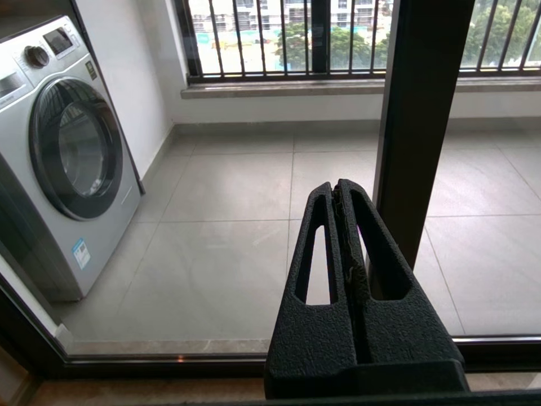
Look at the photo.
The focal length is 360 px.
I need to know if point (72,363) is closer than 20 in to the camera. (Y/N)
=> N
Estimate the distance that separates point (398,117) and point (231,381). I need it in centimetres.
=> 94.4 cm
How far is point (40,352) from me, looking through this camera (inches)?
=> 44.9 in
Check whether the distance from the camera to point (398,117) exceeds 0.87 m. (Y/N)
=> N
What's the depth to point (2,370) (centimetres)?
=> 104.9 cm
